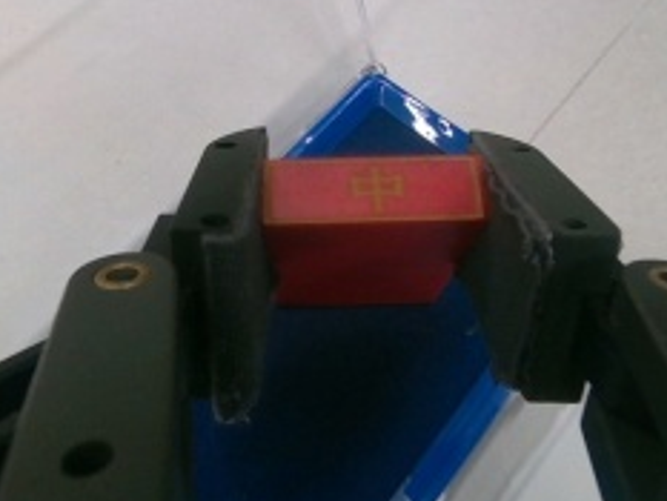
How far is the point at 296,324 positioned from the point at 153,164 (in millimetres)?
70

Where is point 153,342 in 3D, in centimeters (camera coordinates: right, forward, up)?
(-1.9, 6.6, -1.0)

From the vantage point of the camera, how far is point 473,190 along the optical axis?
0.103m

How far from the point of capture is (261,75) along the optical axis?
19.8cm

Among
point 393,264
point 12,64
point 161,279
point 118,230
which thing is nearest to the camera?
point 161,279

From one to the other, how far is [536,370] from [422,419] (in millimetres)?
58

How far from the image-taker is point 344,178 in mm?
101

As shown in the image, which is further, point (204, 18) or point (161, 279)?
point (204, 18)

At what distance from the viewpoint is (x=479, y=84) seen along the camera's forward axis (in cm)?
20.1

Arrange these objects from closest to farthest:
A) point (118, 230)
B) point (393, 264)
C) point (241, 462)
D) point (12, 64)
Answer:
point (393, 264) < point (241, 462) < point (118, 230) < point (12, 64)

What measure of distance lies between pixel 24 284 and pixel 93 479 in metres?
0.131

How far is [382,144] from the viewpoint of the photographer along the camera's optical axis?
17.2 centimetres

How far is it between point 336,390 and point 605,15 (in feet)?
0.549

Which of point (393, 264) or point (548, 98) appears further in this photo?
point (548, 98)

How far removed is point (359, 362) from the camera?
0.483 feet

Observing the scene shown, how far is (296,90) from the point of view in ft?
0.645

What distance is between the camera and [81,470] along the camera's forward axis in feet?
0.178

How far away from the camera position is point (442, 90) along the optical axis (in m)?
0.200

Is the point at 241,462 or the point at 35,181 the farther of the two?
the point at 35,181

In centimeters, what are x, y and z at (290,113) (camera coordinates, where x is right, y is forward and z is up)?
(-1.3, 19.3, 4.3)

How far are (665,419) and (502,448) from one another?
0.095 meters

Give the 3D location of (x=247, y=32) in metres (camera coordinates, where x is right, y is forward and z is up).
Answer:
(-0.029, 0.205, 0.072)

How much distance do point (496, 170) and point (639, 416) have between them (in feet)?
0.136
